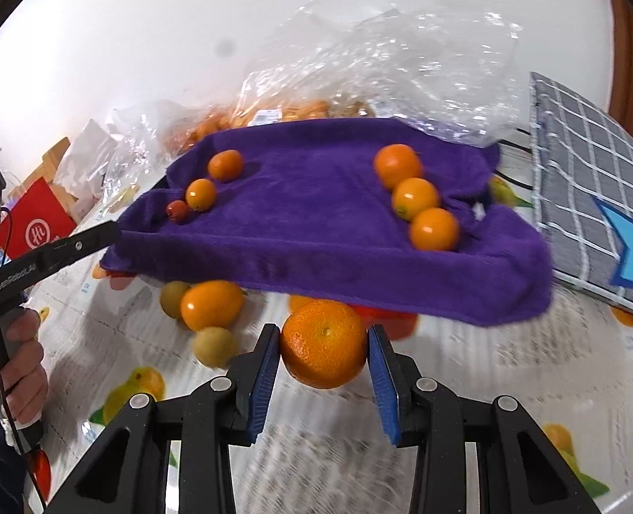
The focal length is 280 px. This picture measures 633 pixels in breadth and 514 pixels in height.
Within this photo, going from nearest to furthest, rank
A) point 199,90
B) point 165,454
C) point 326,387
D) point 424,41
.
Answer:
1. point 165,454
2. point 326,387
3. point 424,41
4. point 199,90

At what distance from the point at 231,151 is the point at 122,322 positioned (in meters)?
0.21

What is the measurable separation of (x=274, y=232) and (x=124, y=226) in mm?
162

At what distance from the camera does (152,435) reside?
0.179 feet

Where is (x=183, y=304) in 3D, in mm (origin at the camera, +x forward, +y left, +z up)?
(159, 84, -30)

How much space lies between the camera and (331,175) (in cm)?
26.3

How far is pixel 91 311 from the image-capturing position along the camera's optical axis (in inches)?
7.90

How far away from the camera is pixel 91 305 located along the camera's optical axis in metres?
0.20

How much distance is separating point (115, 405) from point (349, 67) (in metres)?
0.47

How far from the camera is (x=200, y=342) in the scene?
144 mm

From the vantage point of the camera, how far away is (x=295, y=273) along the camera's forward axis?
16.6 cm

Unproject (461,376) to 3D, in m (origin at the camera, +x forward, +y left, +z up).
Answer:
(0.122, -0.076, -0.063)

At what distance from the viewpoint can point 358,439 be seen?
0.11 m

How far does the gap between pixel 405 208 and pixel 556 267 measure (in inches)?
4.59

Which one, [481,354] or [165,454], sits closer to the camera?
[165,454]

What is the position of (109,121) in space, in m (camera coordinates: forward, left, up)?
(0.554, 0.593, 0.390)

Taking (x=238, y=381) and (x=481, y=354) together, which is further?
(x=481, y=354)

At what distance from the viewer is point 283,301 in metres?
0.18

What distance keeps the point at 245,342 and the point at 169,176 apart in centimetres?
23.0

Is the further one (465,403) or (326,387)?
(326,387)

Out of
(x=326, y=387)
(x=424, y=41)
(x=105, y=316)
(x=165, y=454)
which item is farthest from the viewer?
(x=424, y=41)

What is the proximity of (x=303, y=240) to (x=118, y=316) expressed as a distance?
0.17 metres

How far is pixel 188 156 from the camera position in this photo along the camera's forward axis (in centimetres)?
30.7
